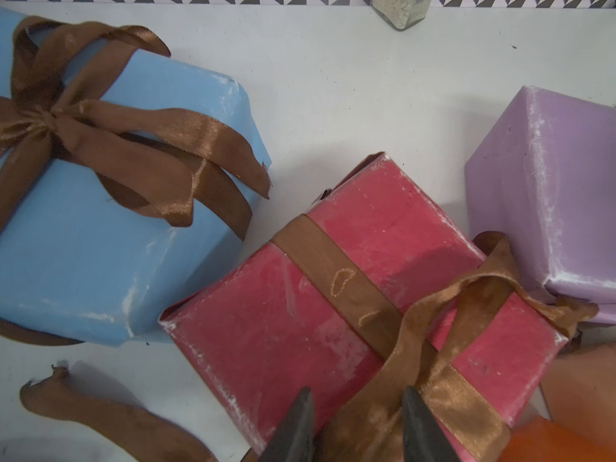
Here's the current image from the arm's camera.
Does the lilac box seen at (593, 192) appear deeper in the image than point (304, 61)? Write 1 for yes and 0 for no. 0
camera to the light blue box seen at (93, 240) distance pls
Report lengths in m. 0.120 metres
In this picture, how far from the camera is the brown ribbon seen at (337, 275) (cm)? 12.0 centimetres
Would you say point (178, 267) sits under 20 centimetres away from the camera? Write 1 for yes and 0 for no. 1
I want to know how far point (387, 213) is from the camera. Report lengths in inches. 5.2 inches
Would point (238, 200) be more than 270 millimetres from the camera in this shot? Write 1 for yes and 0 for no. 0
